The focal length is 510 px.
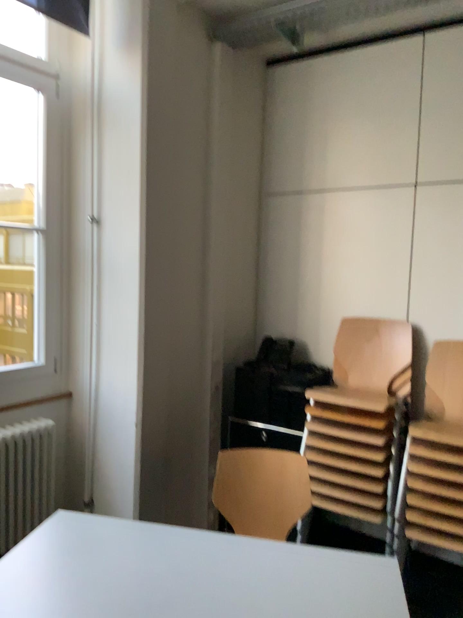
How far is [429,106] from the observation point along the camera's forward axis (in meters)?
2.82

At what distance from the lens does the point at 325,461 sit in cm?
262

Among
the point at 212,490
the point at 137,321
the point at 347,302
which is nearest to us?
the point at 212,490

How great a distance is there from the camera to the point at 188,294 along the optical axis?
295 cm

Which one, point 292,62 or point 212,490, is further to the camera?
point 292,62

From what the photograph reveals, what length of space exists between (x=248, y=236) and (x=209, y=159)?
0.60 meters

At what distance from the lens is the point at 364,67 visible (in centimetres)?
304

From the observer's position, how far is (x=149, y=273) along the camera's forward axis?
2639mm

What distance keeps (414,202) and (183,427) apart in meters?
1.84

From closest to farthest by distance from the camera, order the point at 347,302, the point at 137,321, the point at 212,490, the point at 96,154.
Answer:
the point at 212,490
the point at 137,321
the point at 96,154
the point at 347,302

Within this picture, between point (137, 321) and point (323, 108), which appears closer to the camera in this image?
point (137, 321)

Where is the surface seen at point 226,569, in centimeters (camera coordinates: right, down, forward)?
(-1, 82, 158)

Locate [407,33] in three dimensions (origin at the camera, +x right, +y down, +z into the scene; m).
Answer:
(0.98, -1.49, 2.86)

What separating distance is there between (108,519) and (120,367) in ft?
3.08

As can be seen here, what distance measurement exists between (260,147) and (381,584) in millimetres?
2696

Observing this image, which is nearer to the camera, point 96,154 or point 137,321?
point 137,321

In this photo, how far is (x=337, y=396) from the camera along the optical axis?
9.43ft

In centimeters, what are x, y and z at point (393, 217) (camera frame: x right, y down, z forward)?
(94, -49, 296)

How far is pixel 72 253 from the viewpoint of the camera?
283cm

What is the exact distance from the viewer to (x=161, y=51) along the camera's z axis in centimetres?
264

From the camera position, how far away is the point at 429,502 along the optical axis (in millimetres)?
2330

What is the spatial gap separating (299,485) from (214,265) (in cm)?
140

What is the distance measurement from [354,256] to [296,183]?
2.05 ft
